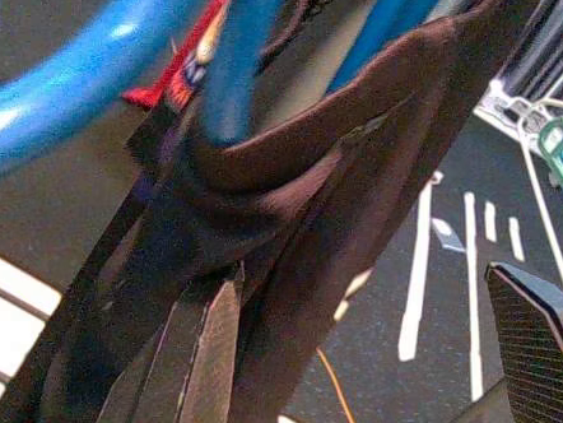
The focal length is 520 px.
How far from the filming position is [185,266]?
10.0cm

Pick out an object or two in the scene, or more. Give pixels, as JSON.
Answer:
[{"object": "garment", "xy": [292, 207]}]

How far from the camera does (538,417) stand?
0.080 metres

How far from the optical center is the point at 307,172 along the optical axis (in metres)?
0.088

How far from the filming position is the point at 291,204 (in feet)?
0.295

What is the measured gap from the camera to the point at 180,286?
0.338 feet

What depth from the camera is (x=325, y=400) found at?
0.967 metres

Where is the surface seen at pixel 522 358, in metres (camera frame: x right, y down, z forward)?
(0.043, 0.026, 0.088)

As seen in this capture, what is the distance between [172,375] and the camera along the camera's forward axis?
7.4 cm

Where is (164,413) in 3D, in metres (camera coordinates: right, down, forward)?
(-0.015, 0.027, 0.069)

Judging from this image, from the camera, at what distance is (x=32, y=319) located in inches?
34.05
